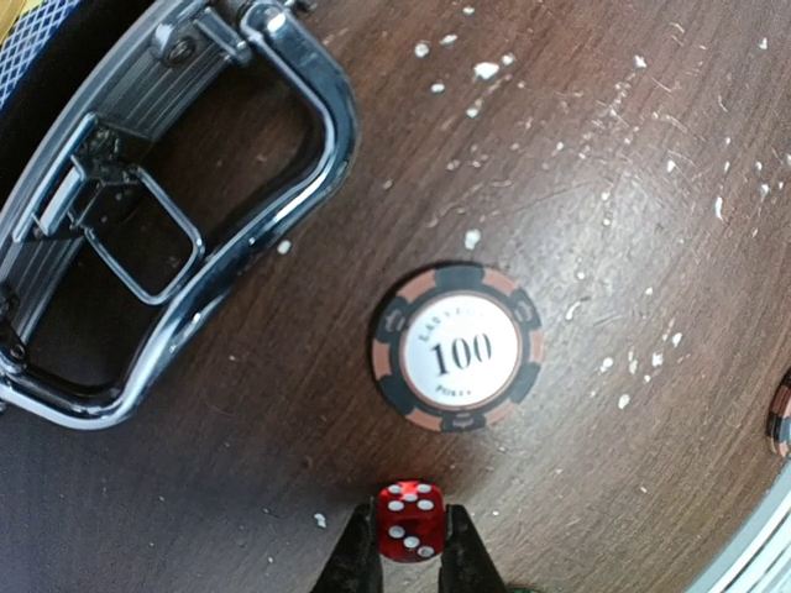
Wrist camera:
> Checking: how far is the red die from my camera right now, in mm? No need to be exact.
87 millimeters
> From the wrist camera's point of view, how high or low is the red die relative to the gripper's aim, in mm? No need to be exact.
up 7 millimeters
